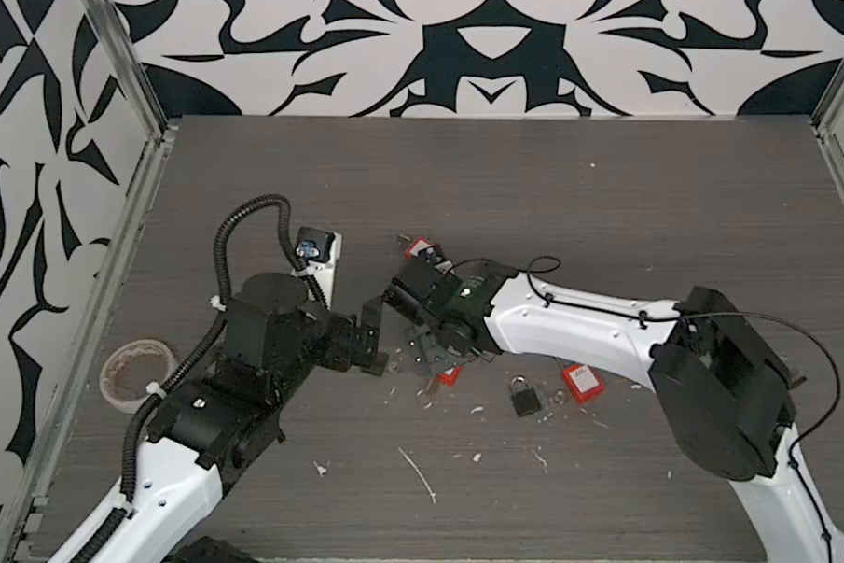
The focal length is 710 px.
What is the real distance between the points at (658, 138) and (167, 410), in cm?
93.7
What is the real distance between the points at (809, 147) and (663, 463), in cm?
66.5
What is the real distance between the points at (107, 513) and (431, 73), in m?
0.877
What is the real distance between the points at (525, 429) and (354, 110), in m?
0.641
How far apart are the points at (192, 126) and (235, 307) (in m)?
0.763
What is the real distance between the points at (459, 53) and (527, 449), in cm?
63.7
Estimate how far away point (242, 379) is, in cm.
59.6
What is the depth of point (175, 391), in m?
0.590
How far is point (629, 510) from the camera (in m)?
0.824
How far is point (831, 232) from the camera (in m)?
1.117
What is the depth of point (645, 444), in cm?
88.2
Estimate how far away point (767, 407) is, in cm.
56.7
